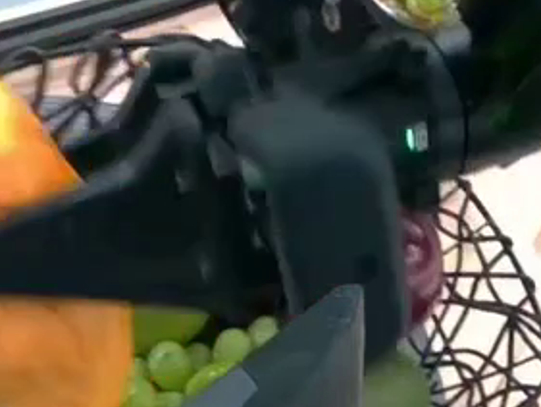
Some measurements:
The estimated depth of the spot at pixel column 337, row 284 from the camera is 0.143 m.
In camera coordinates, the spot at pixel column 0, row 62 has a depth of 0.417 m.
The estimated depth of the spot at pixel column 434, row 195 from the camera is 0.218 m.
